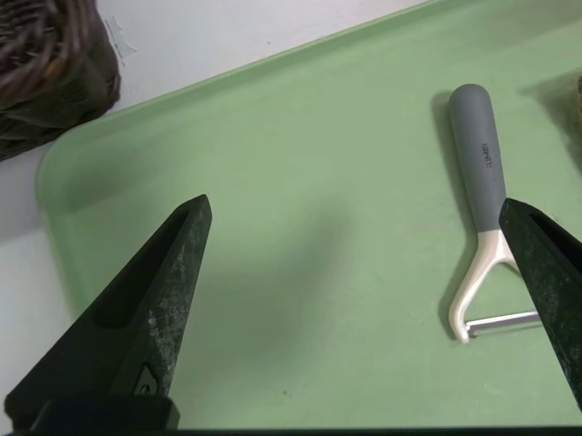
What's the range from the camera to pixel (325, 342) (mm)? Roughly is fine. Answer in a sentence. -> It's roughly 216 millimeters from the lens.
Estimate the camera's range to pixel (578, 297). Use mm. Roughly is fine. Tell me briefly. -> Depth: 78 millimeters.
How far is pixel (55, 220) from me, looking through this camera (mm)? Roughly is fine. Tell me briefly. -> 239 millimeters, roughly.
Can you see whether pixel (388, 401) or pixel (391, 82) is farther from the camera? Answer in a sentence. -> That would be pixel (391, 82).
